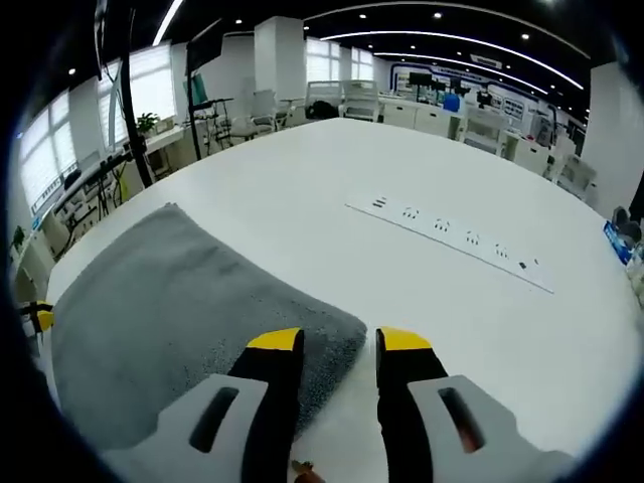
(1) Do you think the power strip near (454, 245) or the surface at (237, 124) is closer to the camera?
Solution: power strip near (454, 245)
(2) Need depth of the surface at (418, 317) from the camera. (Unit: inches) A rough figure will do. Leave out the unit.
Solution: 6
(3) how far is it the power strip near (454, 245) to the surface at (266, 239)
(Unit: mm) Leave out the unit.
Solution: 203
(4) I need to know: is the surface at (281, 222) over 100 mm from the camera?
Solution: yes
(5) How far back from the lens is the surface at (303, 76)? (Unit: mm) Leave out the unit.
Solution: 3544
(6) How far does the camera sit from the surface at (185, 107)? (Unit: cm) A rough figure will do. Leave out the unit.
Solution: 301
